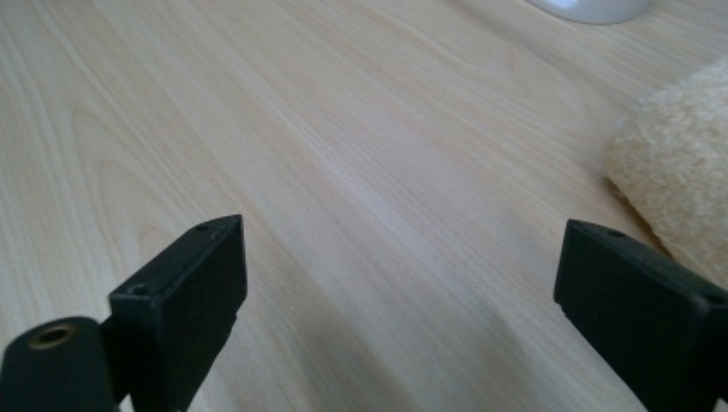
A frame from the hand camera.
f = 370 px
### Which has the lower depth value, the surface at <469, 162> or the roll near <679, 175>?
the roll near <679, 175>

### Guess how far the surface at <258, 158> is from the lens. Report lengths in millimetres. Don't use digits.
one hundred fifty-five millimetres

### Please determine how far apart the roll near <679, 175> and the surface at <469, 162> are. Report lengths in millimetres. Don't use digits.
sixty-six millimetres

